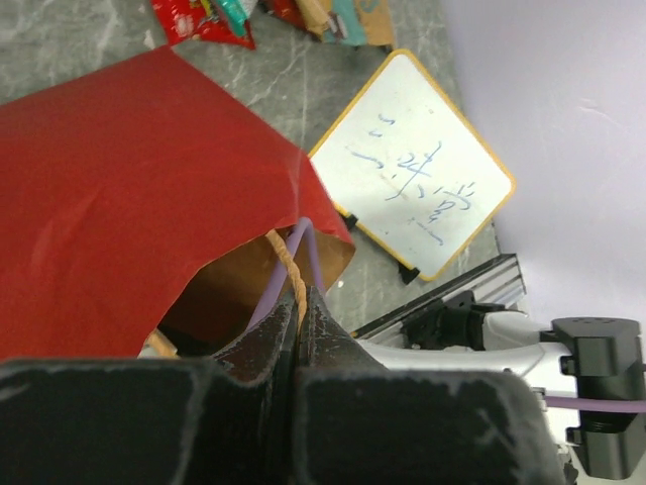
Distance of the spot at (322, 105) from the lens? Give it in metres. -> around 0.587 metres
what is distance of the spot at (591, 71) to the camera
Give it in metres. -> around 0.666 metres
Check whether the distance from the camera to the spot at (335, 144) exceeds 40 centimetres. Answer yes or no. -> yes
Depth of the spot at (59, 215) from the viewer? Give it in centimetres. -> around 21.3 centimetres
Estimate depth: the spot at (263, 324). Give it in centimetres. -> around 10.3 centimetres
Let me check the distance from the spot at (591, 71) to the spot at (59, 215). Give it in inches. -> around 31.7 inches
